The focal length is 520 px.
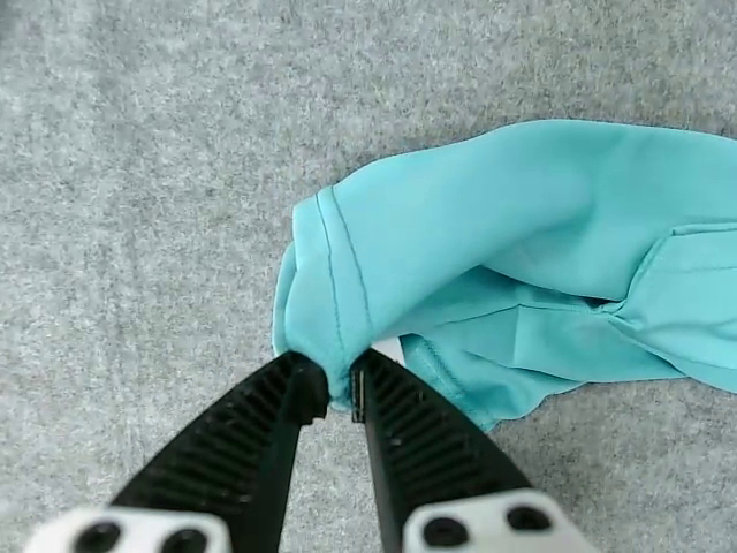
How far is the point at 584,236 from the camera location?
216mm

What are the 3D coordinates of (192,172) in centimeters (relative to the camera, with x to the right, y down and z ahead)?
(-7.8, -4.8, 25.2)

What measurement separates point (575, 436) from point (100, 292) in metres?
0.25

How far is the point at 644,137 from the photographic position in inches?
8.22

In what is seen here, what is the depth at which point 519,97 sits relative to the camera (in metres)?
0.25

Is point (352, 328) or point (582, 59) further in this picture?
point (582, 59)

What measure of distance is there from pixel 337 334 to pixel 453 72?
0.17 m

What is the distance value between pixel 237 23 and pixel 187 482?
0.724 ft

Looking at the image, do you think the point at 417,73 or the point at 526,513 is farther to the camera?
the point at 417,73

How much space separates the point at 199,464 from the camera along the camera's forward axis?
0.09 m

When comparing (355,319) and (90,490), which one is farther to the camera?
(90,490)

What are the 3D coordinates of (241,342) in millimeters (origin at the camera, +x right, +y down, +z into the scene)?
(-57, 36, 264)

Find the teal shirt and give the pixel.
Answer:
[518, 219]

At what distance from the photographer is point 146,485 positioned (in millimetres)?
83

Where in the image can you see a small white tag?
(389, 343)

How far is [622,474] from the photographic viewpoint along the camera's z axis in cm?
27.9

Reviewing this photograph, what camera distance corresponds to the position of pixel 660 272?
221mm

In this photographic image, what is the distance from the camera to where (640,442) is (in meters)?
0.28

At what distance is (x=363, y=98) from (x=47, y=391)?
0.21m
